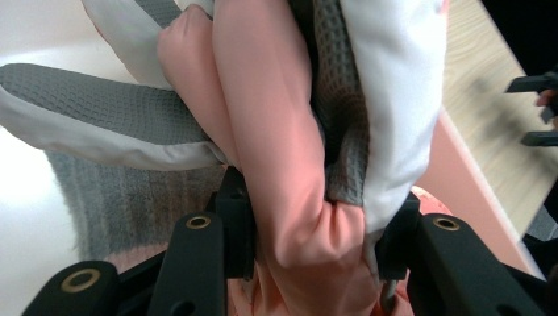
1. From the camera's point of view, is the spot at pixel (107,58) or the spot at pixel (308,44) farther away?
the spot at pixel (107,58)
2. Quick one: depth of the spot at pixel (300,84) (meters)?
approximately 0.067 metres
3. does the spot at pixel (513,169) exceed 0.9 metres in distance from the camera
no
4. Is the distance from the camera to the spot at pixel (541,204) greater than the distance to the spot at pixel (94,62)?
yes
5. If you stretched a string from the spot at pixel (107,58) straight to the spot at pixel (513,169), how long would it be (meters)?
approximately 0.526 metres
